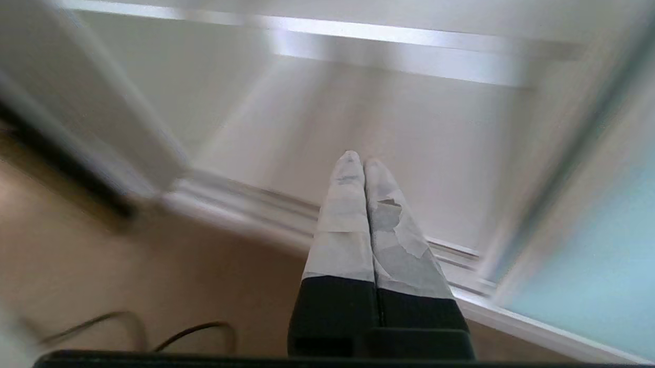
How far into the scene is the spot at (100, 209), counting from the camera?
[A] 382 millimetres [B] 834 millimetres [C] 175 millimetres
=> B
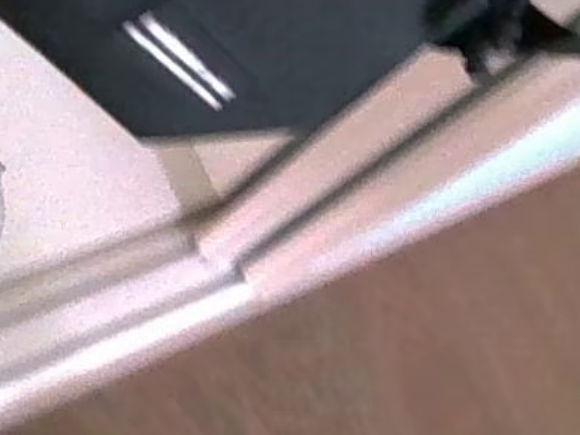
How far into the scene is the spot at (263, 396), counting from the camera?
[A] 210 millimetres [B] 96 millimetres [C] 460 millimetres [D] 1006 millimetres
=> D
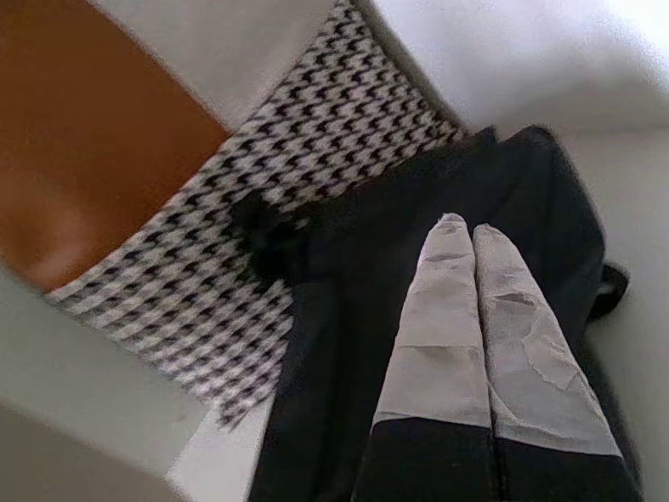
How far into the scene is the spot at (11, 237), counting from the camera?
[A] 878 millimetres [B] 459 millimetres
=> B
